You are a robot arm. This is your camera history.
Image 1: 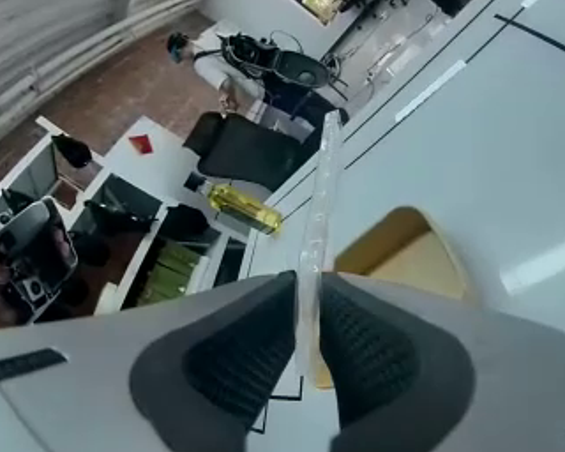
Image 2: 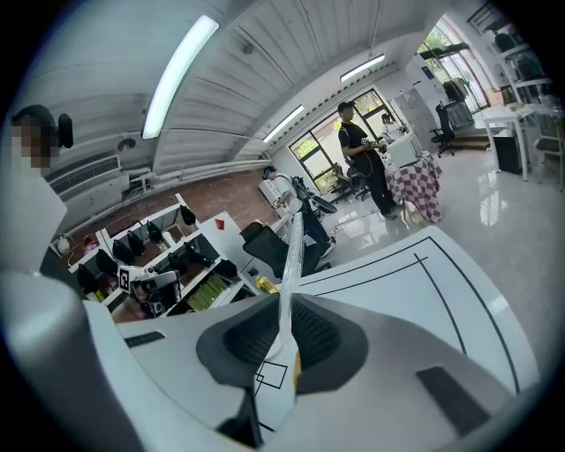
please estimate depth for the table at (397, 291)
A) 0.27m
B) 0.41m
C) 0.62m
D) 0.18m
A

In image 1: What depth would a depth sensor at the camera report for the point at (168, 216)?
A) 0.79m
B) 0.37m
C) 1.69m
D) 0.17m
C

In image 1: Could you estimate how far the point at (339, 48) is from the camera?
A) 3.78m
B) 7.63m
A

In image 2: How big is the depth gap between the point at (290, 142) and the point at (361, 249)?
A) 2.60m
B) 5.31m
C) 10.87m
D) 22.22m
A

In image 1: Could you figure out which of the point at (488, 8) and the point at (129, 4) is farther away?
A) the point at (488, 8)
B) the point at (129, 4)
B

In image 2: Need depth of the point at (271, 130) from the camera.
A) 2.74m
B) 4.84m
A

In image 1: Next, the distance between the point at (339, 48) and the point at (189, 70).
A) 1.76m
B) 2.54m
B

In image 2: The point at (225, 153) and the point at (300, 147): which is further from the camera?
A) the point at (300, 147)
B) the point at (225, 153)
A

